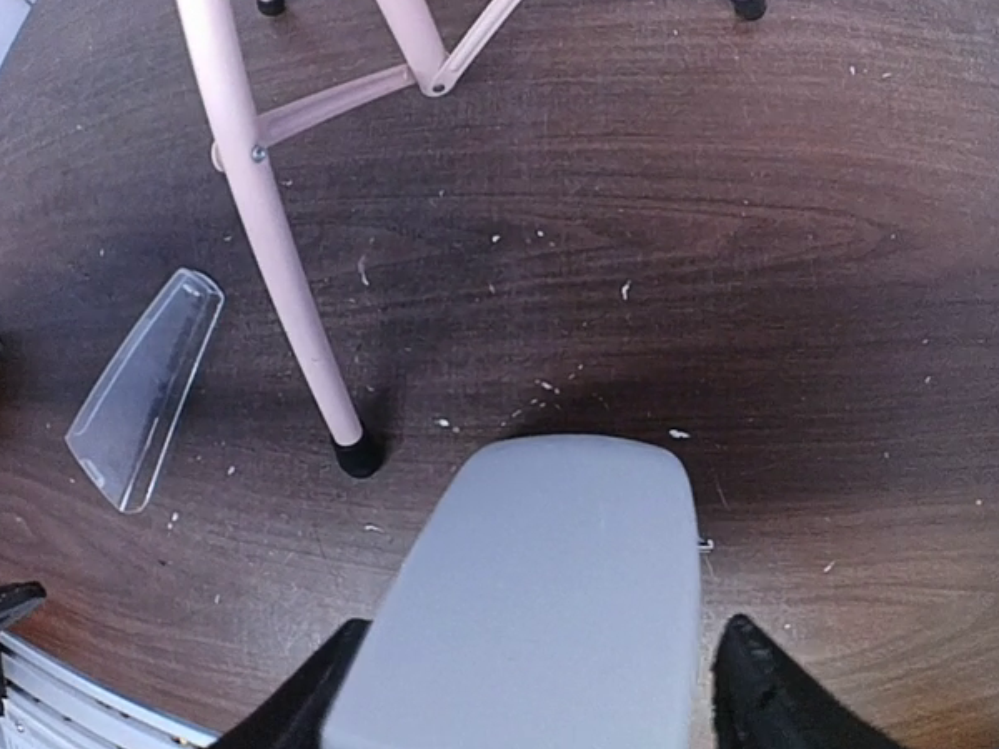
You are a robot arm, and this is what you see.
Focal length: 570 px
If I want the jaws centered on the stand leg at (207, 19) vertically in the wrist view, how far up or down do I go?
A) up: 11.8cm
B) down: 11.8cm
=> A
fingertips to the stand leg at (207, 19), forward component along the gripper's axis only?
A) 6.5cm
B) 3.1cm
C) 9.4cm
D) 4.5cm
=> A
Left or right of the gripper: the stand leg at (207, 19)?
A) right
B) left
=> B
